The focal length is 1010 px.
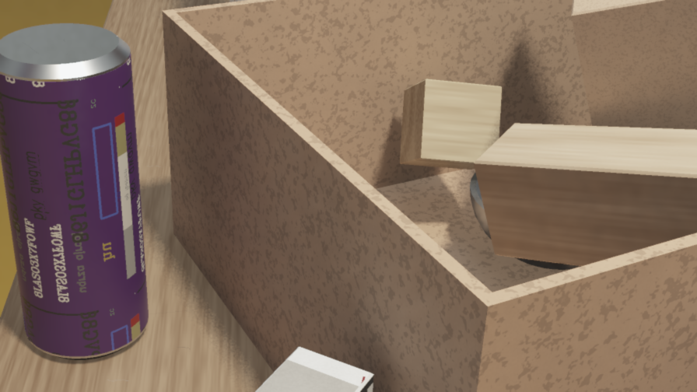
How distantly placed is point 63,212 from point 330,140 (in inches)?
7.20

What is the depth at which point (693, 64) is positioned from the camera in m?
0.417

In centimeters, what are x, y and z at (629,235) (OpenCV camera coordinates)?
(11.4, 1.6, 40.6)

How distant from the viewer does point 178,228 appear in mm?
511

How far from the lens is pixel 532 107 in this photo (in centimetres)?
59.7

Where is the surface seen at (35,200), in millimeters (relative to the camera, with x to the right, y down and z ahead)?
(-121, 2, 387)

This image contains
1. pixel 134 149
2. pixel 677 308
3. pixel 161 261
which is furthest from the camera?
pixel 161 261

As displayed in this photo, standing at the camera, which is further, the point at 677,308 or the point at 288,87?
the point at 288,87

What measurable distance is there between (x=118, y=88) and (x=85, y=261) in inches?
2.85

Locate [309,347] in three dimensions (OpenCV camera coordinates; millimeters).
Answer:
(-15, 58, 384)

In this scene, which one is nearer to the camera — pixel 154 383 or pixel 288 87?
pixel 154 383

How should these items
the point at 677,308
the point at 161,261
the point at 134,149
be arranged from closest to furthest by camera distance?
the point at 677,308 < the point at 134,149 < the point at 161,261

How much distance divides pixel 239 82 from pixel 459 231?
0.180 m

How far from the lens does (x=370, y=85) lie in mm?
533

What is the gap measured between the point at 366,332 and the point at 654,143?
0.152 metres

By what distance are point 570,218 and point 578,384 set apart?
0.130 m

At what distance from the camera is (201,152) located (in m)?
0.453

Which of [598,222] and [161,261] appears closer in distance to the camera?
[598,222]

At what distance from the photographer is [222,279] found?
0.463m

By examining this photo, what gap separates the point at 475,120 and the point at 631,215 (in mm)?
121

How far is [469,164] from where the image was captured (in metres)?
0.508

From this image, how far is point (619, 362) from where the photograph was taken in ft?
1.004

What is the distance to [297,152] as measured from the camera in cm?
35.7
